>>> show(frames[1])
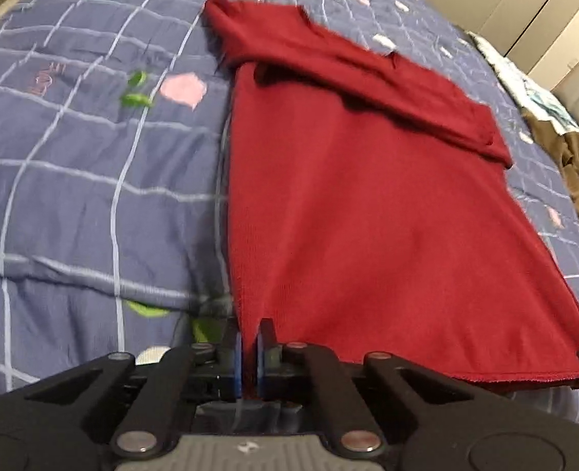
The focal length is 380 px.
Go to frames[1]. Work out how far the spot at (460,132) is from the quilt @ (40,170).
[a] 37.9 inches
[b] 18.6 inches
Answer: b
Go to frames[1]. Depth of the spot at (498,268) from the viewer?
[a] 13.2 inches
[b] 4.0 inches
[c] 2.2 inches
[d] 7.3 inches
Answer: a
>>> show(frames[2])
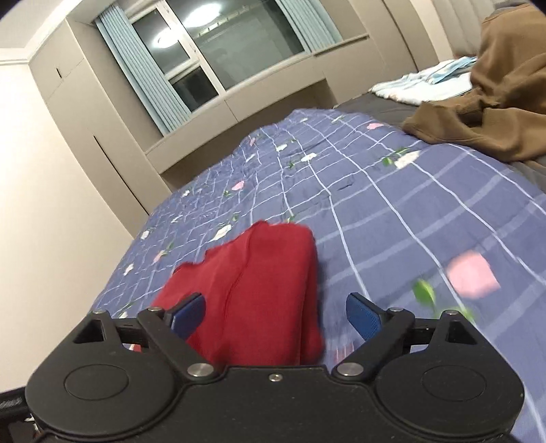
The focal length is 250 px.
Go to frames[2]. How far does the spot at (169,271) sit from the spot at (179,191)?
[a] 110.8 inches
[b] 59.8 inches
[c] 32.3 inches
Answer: c
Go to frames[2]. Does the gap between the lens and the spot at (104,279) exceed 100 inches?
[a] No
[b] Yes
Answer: a
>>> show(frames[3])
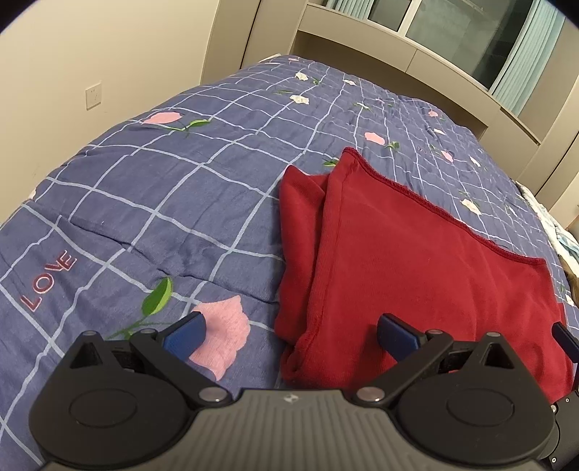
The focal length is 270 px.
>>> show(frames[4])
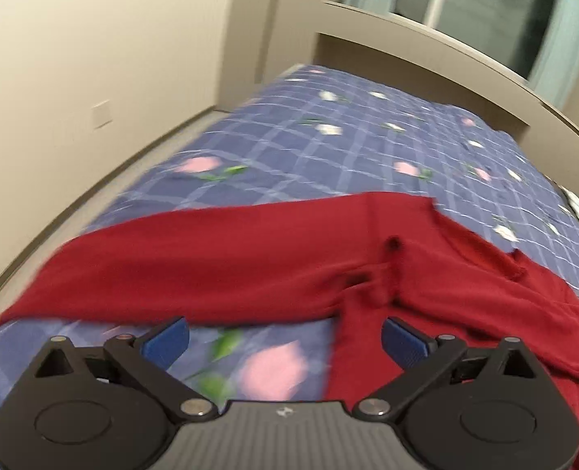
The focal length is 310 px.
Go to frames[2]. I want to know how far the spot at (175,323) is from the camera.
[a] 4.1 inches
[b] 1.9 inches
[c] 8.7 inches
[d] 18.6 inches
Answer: a
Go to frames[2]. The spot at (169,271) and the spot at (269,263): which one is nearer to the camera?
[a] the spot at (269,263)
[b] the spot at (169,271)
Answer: a
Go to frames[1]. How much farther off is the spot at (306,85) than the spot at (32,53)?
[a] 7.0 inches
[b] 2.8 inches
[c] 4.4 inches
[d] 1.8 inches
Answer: c
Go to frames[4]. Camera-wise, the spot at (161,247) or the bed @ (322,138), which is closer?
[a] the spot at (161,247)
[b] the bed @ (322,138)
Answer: a
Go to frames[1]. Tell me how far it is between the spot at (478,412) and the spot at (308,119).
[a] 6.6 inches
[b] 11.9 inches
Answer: b
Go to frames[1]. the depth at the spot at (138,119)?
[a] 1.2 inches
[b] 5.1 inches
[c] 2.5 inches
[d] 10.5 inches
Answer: d
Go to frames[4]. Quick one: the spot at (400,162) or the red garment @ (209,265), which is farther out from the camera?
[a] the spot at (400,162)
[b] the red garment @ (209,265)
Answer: a
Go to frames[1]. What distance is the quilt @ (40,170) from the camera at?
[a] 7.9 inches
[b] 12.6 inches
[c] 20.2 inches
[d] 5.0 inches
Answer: a
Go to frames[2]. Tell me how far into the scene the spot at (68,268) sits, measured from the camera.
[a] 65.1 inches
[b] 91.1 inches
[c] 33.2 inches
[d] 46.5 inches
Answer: d
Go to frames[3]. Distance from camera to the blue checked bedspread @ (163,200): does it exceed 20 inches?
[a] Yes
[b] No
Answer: b
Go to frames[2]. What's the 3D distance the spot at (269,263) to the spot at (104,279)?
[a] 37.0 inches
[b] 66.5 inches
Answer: b
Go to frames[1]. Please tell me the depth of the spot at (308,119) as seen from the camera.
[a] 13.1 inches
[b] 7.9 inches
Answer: a
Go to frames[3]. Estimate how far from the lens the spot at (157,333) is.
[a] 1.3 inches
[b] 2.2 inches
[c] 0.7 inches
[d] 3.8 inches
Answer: d
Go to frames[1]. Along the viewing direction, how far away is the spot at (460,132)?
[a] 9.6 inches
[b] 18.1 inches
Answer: b
